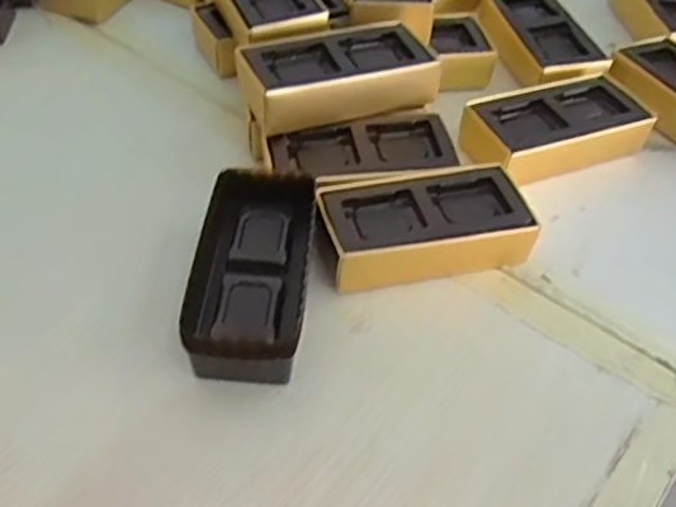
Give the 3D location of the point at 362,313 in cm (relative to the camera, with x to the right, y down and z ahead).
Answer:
(1.3, 3.3, 38.8)

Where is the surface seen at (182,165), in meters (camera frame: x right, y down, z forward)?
(-0.101, -0.057, 0.461)

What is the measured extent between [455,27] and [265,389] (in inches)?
12.98

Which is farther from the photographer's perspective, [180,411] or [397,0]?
[397,0]

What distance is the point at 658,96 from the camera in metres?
0.49

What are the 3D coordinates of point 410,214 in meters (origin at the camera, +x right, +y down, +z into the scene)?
(0.041, -0.022, 0.399)

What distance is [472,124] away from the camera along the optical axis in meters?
0.47

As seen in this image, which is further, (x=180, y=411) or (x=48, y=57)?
(x=48, y=57)

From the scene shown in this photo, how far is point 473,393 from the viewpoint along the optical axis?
0.36m

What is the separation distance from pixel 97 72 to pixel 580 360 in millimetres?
396

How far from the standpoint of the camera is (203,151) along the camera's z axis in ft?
1.55

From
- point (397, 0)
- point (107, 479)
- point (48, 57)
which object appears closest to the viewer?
point (107, 479)

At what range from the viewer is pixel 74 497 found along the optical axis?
0.32 m

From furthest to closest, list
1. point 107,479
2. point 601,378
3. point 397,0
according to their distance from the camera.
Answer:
point 397,0 > point 601,378 > point 107,479

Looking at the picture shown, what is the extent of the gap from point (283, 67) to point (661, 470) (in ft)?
0.99

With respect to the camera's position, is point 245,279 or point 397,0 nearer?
point 245,279

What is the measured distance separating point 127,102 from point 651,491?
0.41 meters

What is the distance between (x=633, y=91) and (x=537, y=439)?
0.899 ft

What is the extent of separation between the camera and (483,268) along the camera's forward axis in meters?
0.41

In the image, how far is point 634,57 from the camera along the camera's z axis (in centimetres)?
50.9

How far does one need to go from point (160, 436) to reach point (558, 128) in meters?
0.31

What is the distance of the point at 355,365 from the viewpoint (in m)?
0.36

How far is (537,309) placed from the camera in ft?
1.28
